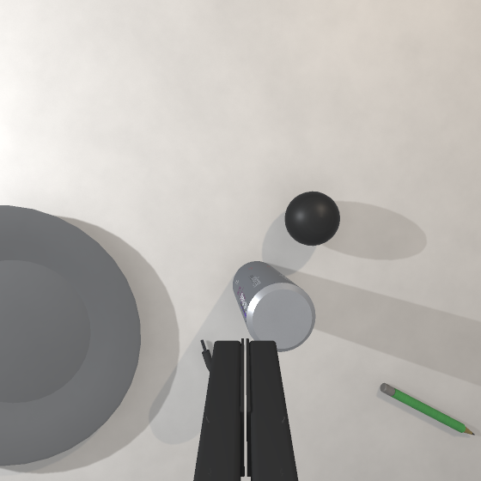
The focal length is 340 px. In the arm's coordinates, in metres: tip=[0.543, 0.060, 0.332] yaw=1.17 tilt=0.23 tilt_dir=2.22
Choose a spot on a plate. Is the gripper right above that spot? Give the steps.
Plate: at (59, 336)
Going straight down, the gripper lands at: (218, 268)
Gap right in the picture ≈ -0.171 m
Gap up in the picture ≈ -0.068 m
Picture right, in the arm's axes = (cos(yaw), sin(yaw)) = (cos(1.17), sin(1.17)) = (0.390, 0.921)
Picture up, in the arm's axes = (-sin(yaw), cos(yaw)) = (-0.921, 0.390)
Move = gap right × picture right + gap up × picture up = -0.171 × (0.390, 0.921) + (-0.068) × (-0.921, 0.390) = (-0.004, -0.184) m
Target = tip + move = (0.543, 0.060) + (-0.004, -0.184) = (0.539, -0.124) m
Length of the move = √((-0.004)² + (-0.184)²) = 0.184 m
Lined up (within 0.02 m)? 0.184 ≥ 0.02, so no
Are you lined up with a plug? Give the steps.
Plug: at (206, 356)
Going straight down, the gripper lands at: (218, 268)
Gap right in the picture ≈ -0.016 m
Gap up in the picture ≈ -0.096 m
Picture right, in the arm's axes = (cos(yaw), sin(yaw)) = (cos(1.17), sin(1.17)) = (0.390, 0.921)
Picture up, in the arm's axes = (-sin(yaw), cos(yaw)) = (-0.921, 0.390)
Move = gap right × picture right + gap up × picture up = -0.016 × (0.390, 0.921) + (-0.096) × (-0.921, 0.390) = (0.082, -0.052) m
Target = tip + move = (0.543, 0.060) + (0.082, -0.052) = (0.625, 0.008) m
Length of the move = √(0.082² + (-0.052)²) = 0.097 m
Lined up (within 0.02 m)? 0.097 ≥ 0.02, so no
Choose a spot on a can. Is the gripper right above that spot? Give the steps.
Can: at (273, 306)
Going straight down, the gripper lands at: (218, 268)
Gap right in the picture ≈ 0.034 m
Gap up in the picture ≈ -0.009 m
Picture right, in the arm's axes = (cos(yaw), sin(yaw)) = (cos(1.17), sin(1.17)) = (0.390, 0.921)
Picture up, in the arm's axes = (-sin(yaw), cos(yaw)) = (-0.921, 0.390)
Move = gap right × picture right + gap up × picture up = 0.034 × (0.390, 0.921) + (-0.009) × (-0.921, 0.390) = (0.022, 0.028) m
Target = tip + move = (0.543, 0.060) + (0.022, 0.028) = (0.565, 0.088) m
Length of the move = √(0.022² + 0.028²) = 0.036 m
Lined up (within 0.02 m)? 0.036 ≥ 0.02, so no
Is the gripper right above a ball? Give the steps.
Ball: at (312, 218)
Going straight down, the gripper lands at: (218, 268)
Gap right in the picture ≈ 0.088 m
Gap up in the picture ≈ 0.054 m
Picture right, in the arm's axes = (cos(yaw), sin(yaw)) = (cos(1.17), sin(1.17)) = (0.390, 0.921)
Picture up, in the arm's axes = (-sin(yaw), cos(yaw)) = (-0.921, 0.390)
Move = gap right × picture right + gap up × picture up = 0.088 × (0.390, 0.921) + 0.054 × (-0.921, 0.390) = (-0.015, 0.102) m
Target = tip + move = (0.543, 0.060) + (-0.015, 0.102) = (0.528, 0.162) m
Length of the move = √((-0.015)² + 0.102²) = 0.103 m
Lined up (within 0.02 m)? 0.103 ≥ 0.02, so no
